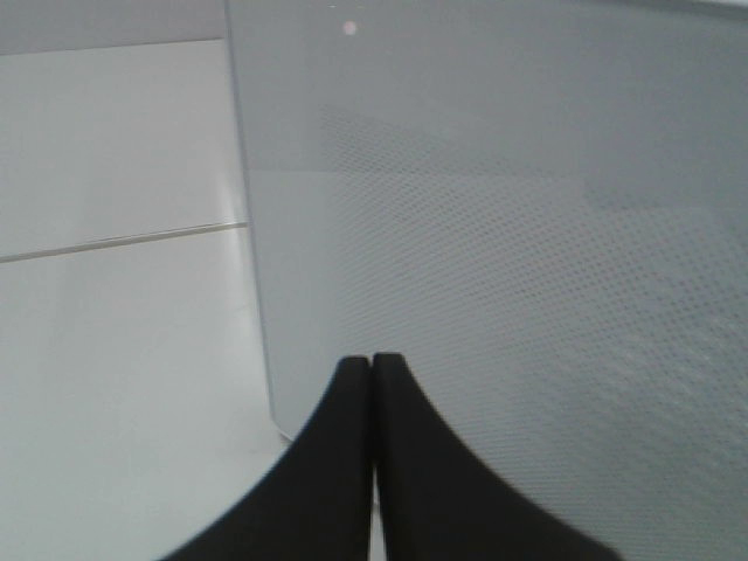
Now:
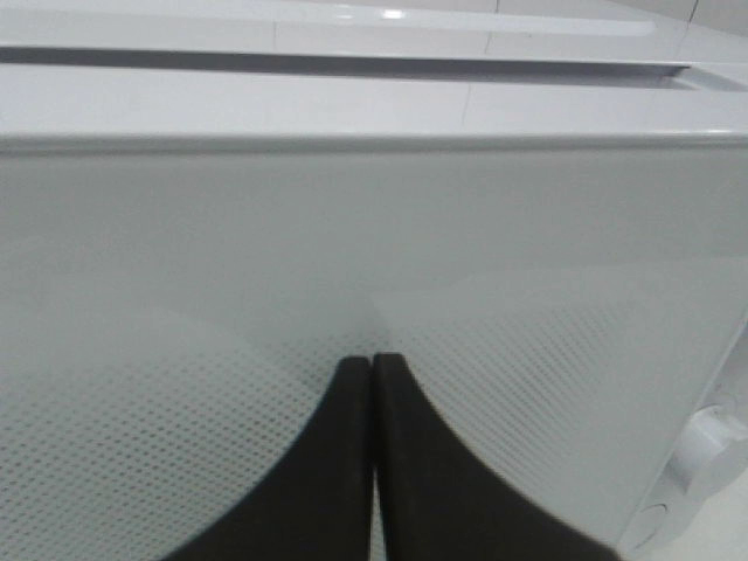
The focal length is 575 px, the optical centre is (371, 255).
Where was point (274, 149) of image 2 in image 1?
out of view
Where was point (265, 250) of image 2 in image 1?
out of view
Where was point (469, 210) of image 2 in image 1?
out of view
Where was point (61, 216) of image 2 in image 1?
out of view
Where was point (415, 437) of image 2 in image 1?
on the gripper
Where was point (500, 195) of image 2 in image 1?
out of view
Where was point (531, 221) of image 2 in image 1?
out of view
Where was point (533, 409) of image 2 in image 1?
out of view
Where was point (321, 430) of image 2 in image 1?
on the gripper
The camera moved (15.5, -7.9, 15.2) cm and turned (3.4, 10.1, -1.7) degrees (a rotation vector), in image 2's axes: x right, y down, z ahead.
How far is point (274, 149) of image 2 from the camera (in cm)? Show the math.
In image 1: out of view, so can't triangulate
Estimated depth: about 9.6 cm
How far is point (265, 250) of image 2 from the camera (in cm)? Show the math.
In image 1: out of view, so can't triangulate
Estimated depth: about 10.4 cm
